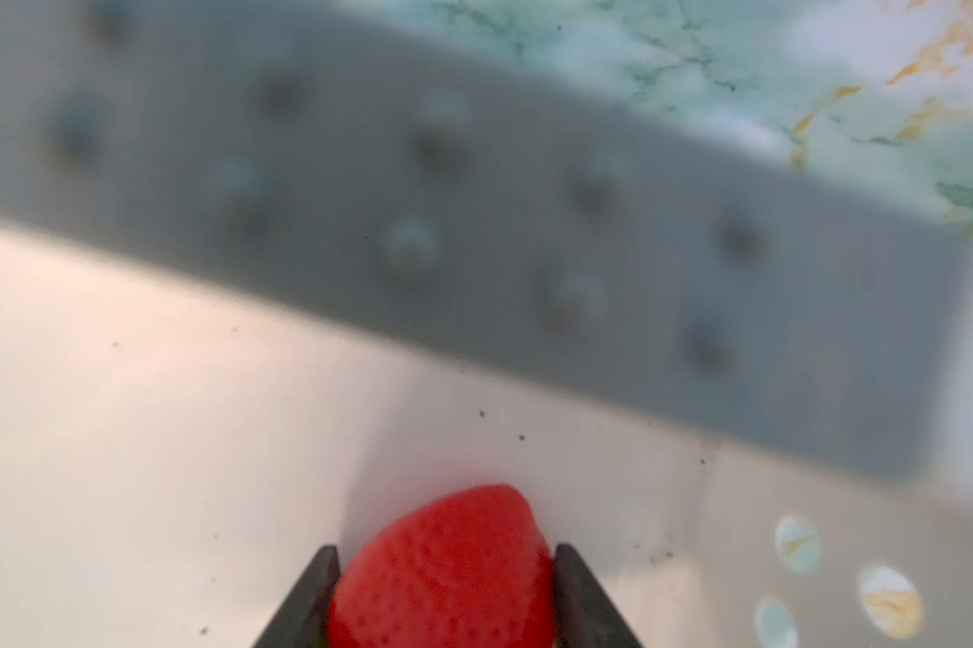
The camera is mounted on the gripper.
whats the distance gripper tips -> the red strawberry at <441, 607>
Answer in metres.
The gap is 0.022 m.

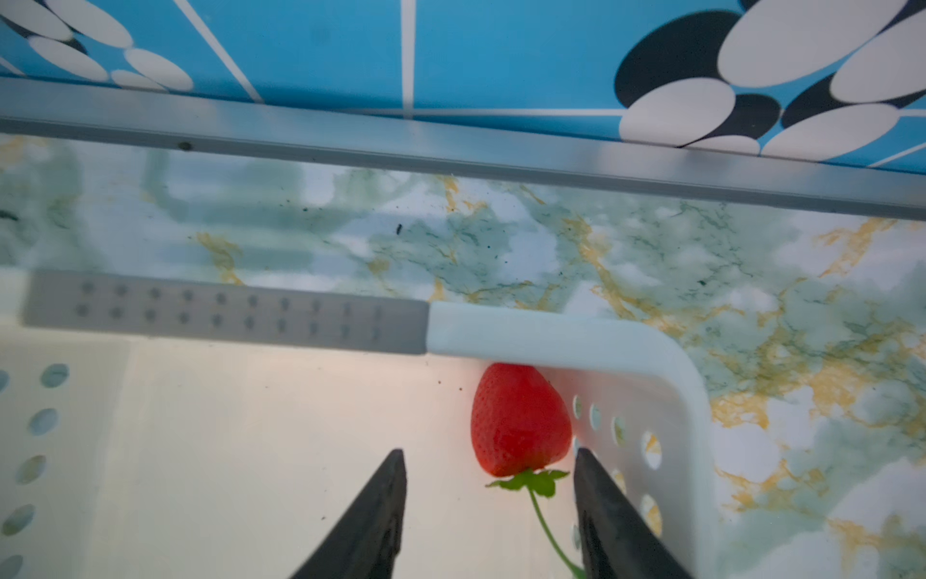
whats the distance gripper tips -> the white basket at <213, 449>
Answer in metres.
The gap is 0.119 m.

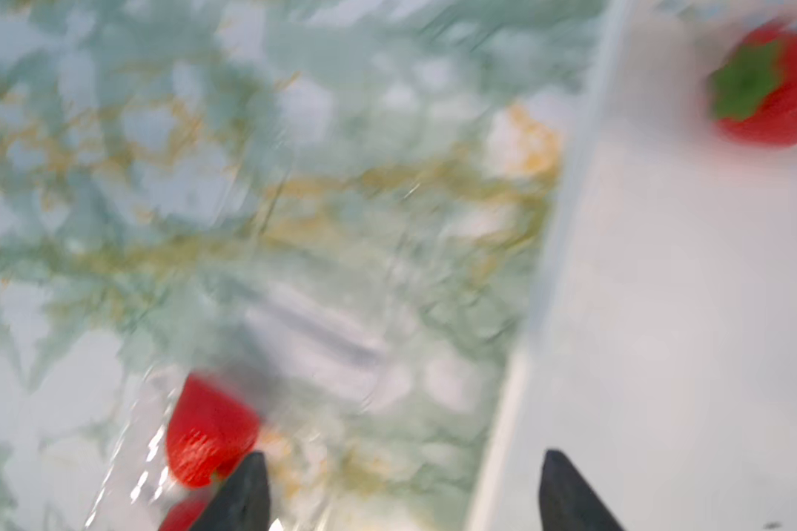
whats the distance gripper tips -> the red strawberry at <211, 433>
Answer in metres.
The gap is 0.152 m.

